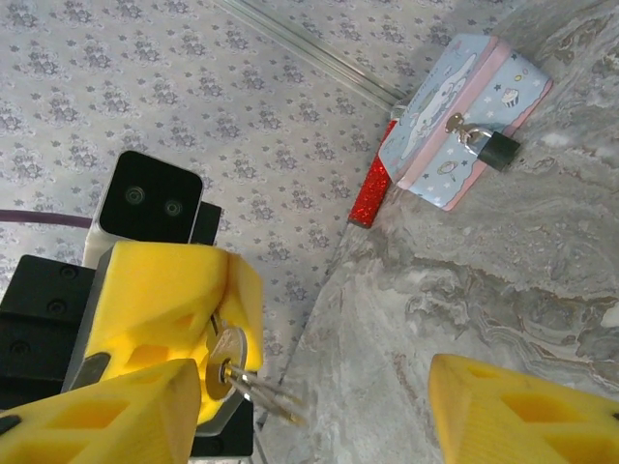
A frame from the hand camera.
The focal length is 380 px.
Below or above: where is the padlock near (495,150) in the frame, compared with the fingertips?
The padlock near (495,150) appears above the fingertips in the frame.
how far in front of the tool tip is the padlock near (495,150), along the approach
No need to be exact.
About 0.31 meters along the axis.
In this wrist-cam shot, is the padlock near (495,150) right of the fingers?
Yes.
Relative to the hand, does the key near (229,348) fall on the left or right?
Left, that's it.
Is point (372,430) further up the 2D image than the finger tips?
No.
